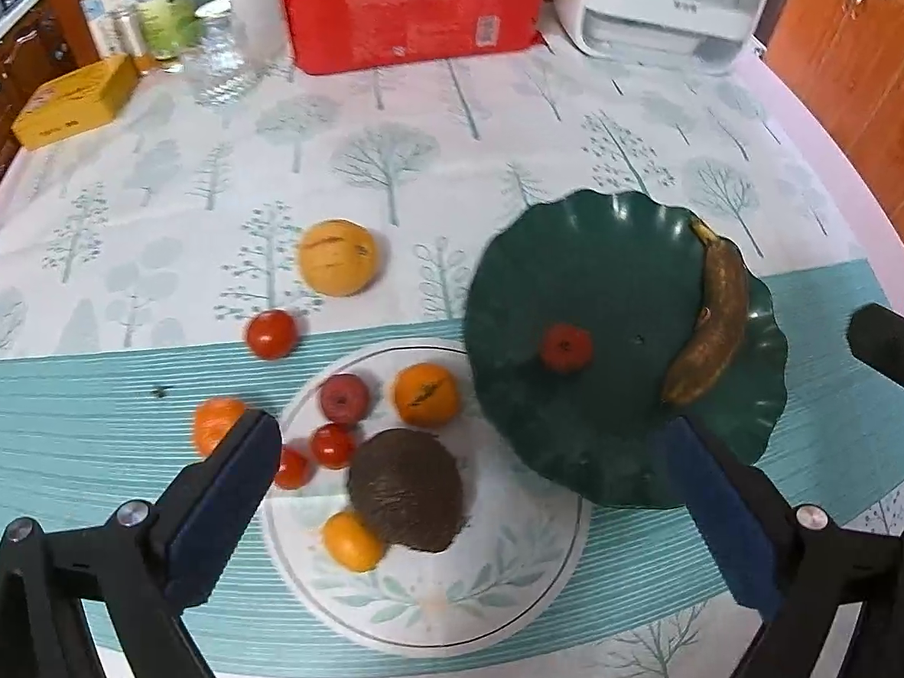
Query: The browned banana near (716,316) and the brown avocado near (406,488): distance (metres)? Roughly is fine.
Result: It's about 0.23 m.
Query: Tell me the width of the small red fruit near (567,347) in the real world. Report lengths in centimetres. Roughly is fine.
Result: 3 cm wide.
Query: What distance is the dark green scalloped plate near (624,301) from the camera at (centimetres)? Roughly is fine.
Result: 33 cm or so.
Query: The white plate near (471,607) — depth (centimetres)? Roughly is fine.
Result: About 22 cm.
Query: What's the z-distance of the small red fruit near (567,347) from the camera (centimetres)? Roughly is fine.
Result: About 28 cm from the camera.
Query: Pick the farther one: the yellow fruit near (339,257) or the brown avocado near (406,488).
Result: That's the yellow fruit.
